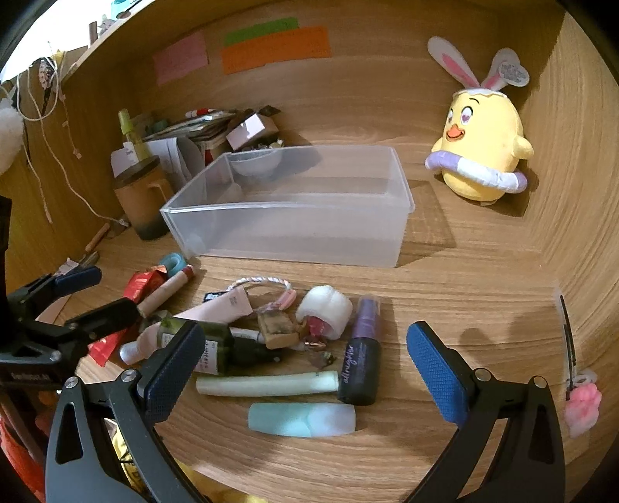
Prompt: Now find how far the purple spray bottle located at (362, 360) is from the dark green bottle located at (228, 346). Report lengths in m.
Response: approx 0.094 m

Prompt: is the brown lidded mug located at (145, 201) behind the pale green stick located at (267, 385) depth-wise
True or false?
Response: True

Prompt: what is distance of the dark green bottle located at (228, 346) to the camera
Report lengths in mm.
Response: The dark green bottle located at (228, 346) sits about 159 mm away.

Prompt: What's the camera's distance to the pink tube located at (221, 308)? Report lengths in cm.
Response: Depth: 19.4 cm.

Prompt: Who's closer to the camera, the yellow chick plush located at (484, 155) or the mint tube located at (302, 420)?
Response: The mint tube is the nearer one.

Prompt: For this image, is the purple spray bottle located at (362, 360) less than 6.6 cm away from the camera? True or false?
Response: False

